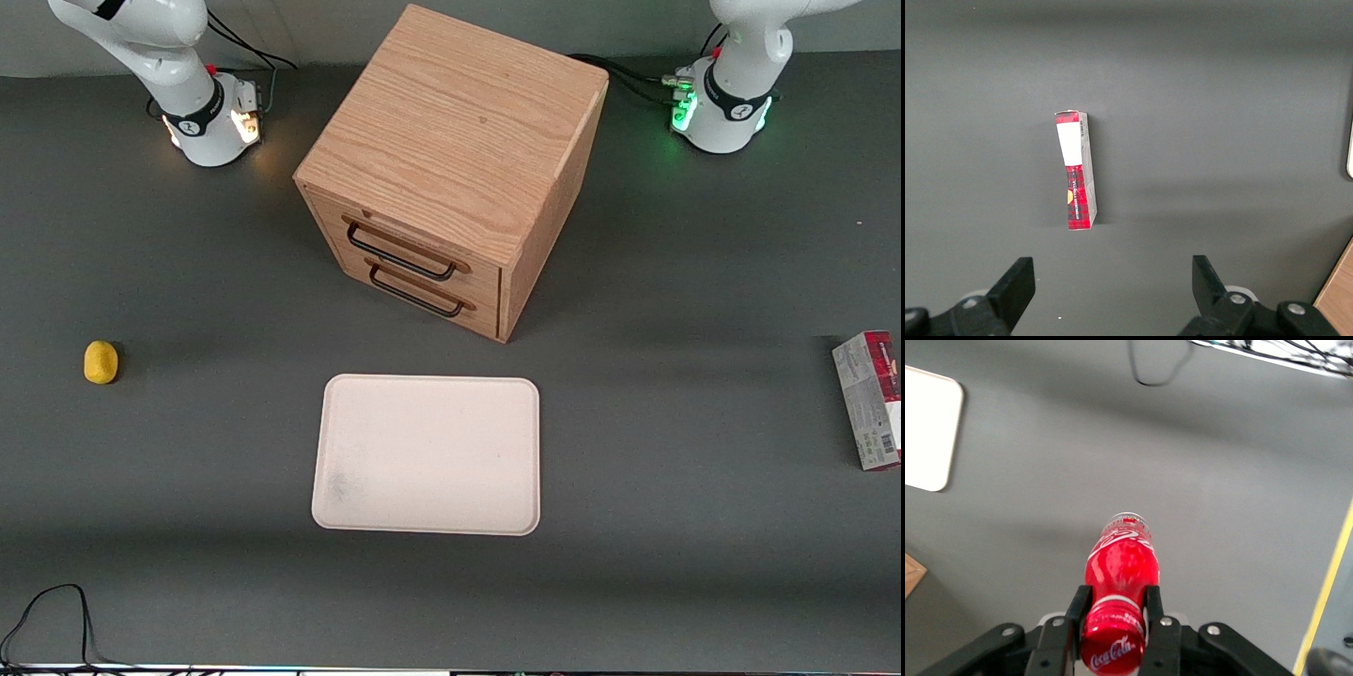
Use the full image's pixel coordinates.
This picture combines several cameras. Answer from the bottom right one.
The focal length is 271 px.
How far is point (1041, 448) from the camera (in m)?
0.631
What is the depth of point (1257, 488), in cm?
63.6
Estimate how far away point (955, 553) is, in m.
0.664
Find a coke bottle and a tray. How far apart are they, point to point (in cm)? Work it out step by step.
Coke bottle: at (1122, 564), depth ≈ 15.2 cm
Tray: at (929, 427), depth ≈ 62.7 cm
Difference across the image ≈ 51.9 cm
Depth difference = 62.7 − 15.2 = 47.5 cm
Straight-line distance = √(difference across the image² + depth difference²) = √(51.9² + 47.5²) = 70.4 cm
